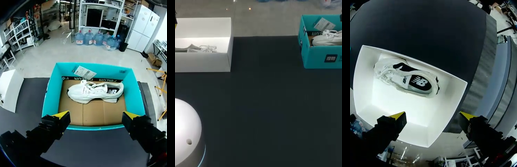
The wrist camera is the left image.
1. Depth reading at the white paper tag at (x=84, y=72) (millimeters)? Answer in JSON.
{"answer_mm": 390}
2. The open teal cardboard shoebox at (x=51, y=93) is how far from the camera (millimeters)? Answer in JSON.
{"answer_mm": 297}
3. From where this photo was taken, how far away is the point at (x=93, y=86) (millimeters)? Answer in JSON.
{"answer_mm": 346}
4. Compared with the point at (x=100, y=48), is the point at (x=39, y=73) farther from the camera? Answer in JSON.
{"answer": false}
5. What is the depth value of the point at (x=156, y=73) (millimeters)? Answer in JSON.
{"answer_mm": 1460}
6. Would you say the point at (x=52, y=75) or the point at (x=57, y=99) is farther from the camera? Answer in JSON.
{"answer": "point at (x=57, y=99)"}
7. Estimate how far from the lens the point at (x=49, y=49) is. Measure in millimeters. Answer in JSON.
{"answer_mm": 2068}
